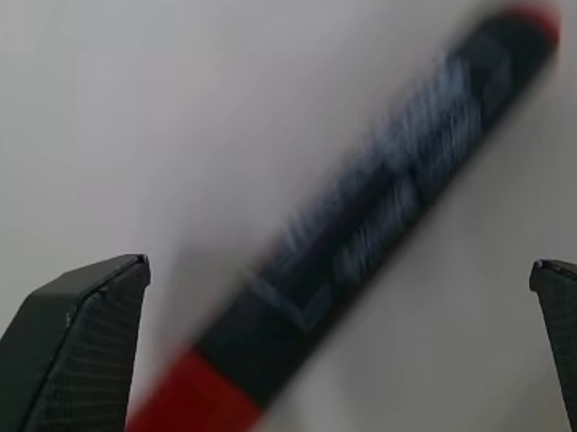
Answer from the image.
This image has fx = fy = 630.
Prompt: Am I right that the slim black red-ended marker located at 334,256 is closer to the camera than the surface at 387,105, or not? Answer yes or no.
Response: yes

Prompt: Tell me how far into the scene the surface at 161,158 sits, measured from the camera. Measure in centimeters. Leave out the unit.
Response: 12.2

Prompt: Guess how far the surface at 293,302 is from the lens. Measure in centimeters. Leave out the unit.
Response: 10.6

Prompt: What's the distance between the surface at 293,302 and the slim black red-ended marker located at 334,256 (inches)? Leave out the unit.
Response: 0.4

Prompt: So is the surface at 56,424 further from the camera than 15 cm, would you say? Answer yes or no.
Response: no

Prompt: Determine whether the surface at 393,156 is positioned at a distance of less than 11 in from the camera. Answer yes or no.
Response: yes

